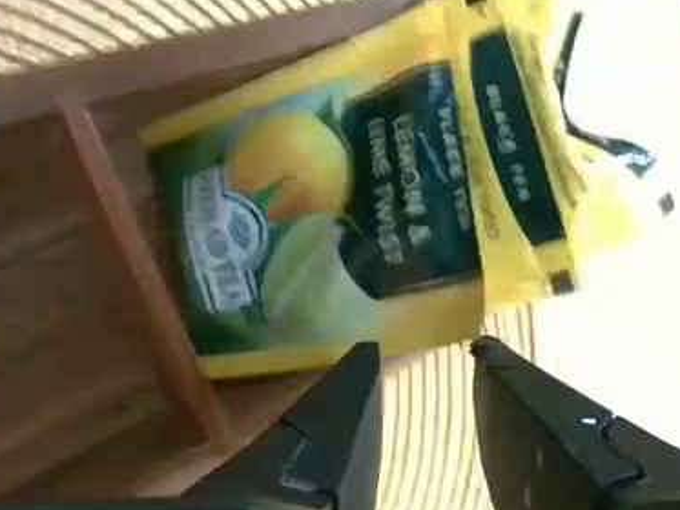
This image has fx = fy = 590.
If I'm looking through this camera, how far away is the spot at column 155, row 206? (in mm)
Maybe 142 mm.

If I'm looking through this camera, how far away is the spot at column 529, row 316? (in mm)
Maybe 214 mm.

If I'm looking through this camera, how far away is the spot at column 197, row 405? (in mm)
Maybe 144 mm.

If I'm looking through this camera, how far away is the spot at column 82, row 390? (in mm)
Maybe 140 mm.

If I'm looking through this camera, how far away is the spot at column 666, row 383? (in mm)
Maybe 245 mm.

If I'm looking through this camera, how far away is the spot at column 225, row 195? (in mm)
Maybe 138 mm.

